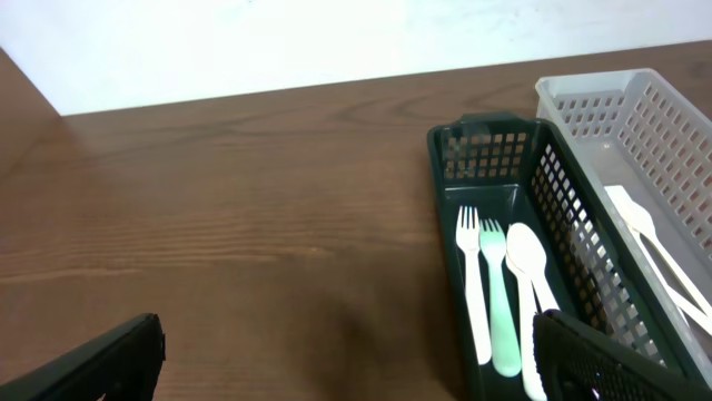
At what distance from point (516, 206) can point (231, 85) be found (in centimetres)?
48.6

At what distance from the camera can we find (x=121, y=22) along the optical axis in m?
0.53

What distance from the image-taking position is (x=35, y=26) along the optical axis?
52.5cm

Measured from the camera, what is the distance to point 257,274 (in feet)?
1.24

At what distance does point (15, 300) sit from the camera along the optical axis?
0.39m

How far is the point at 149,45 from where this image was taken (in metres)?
0.55

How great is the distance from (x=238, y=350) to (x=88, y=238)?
0.26 m

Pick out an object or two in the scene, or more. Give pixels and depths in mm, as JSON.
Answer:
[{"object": "black basket", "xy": [490, 145], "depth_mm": 382}]

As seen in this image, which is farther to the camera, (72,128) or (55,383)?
(72,128)

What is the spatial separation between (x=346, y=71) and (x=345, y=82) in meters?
0.02

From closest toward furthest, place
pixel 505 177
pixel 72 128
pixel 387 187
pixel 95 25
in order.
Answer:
pixel 505 177 → pixel 387 187 → pixel 95 25 → pixel 72 128

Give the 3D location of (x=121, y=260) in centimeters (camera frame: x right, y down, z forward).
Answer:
(-27.1, 6.7, 41.0)

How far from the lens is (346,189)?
0.45 meters

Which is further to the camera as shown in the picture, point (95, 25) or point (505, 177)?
point (95, 25)

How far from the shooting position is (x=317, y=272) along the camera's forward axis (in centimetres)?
37.3

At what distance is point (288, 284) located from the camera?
36.7 centimetres

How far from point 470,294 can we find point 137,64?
1.971 ft

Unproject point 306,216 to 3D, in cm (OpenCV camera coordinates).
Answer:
(-6.1, 1.8, 42.6)
